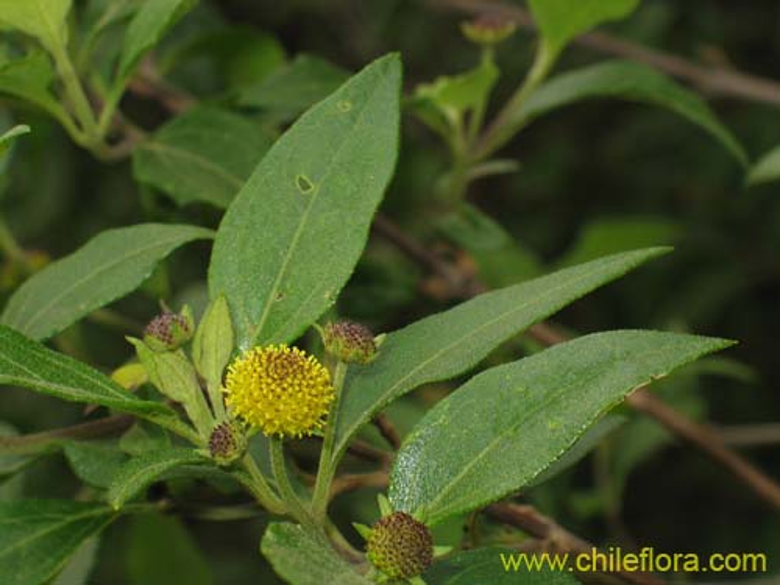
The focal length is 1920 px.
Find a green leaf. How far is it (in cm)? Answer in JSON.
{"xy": [526, 418], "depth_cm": 19.3}
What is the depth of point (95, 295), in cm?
22.3
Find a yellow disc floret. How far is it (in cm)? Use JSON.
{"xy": [280, 390], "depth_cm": 19.6}
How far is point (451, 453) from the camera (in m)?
0.198
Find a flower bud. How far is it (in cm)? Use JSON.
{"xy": [400, 546], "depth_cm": 18.7}
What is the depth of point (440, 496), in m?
0.197
